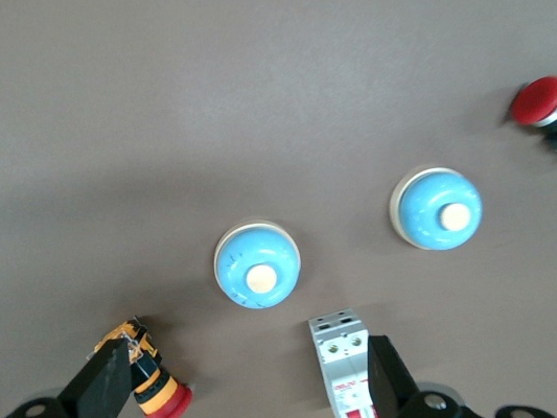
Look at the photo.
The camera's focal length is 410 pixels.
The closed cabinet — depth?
Not found
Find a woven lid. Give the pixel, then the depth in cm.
No woven lid in view
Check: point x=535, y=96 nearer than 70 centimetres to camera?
Yes
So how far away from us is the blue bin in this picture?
Not in view
